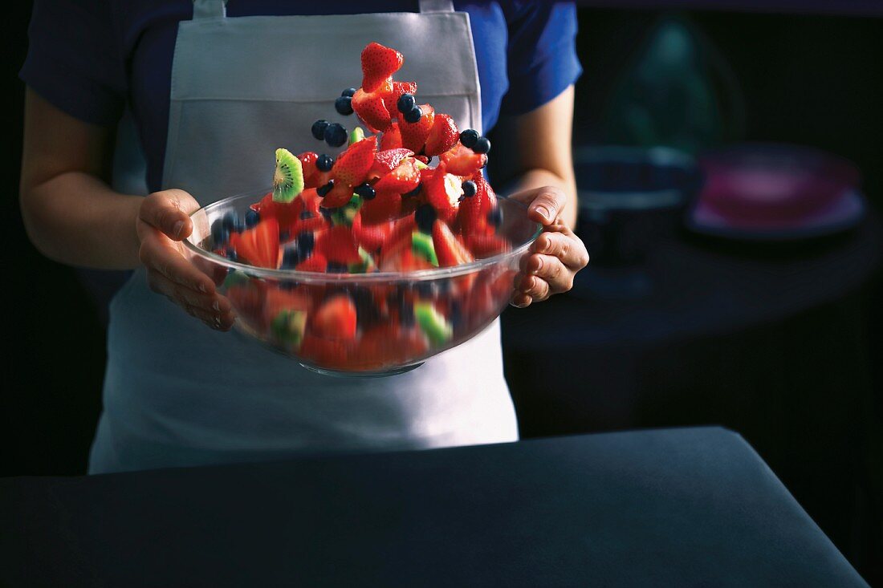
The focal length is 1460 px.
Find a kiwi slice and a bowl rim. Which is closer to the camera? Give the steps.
Kiwi slice: pixel (287, 176), depth ~ 127.2 cm
Bowl rim: pixel (350, 278), depth ~ 114.1 cm
Compare the depths: 114.1 < 127.2
Answer: bowl rim
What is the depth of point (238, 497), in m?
1.306
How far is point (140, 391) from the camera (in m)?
1.635
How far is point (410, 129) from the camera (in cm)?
134.7
